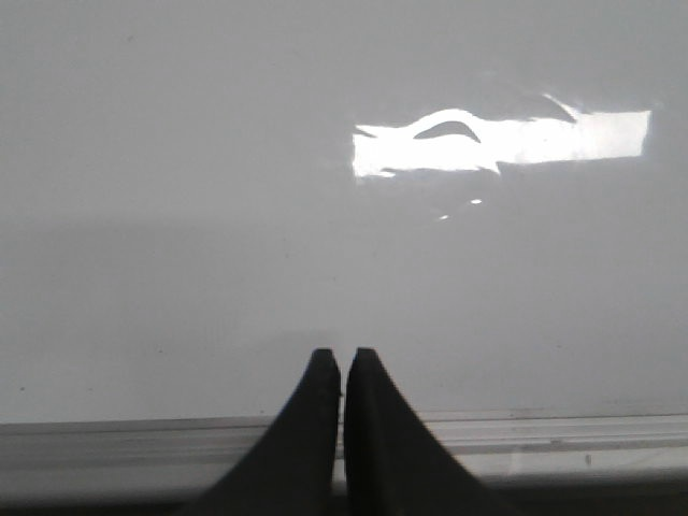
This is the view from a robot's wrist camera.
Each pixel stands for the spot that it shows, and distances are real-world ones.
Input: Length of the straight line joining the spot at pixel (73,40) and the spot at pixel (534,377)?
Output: Around 21.2 centimeters.
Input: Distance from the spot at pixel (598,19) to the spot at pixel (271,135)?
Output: Around 13.6 centimeters.
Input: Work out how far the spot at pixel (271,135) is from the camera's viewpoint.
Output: Around 20.1 centimeters.
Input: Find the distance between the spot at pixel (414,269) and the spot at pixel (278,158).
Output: Around 6.6 centimeters.
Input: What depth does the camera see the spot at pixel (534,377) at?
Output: Around 19.9 centimeters.
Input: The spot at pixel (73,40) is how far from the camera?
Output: Around 19.8 centimeters.
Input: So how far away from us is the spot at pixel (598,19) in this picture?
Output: Around 21.1 centimeters.
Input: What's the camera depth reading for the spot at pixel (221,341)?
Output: Around 19.3 centimeters.
